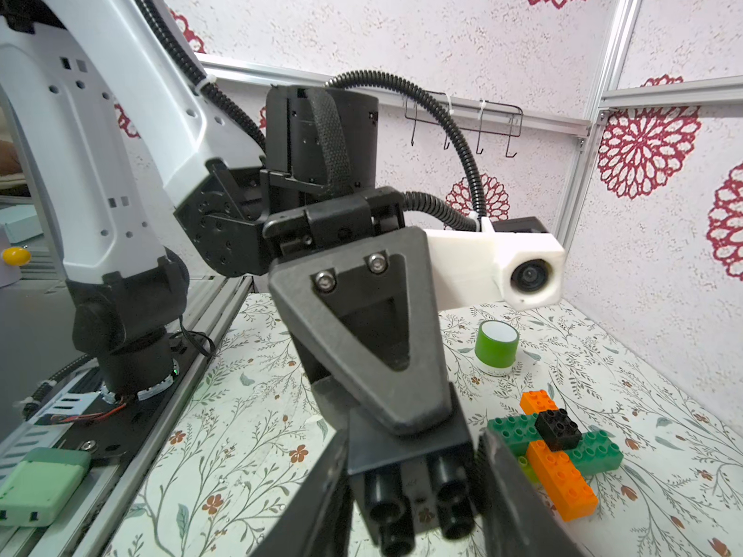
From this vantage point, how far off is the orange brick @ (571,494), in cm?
28.5 cm
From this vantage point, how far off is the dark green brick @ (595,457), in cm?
32.4 cm
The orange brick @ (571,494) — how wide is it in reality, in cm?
3.5 cm
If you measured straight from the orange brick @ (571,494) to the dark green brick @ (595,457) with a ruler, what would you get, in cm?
6.0 cm
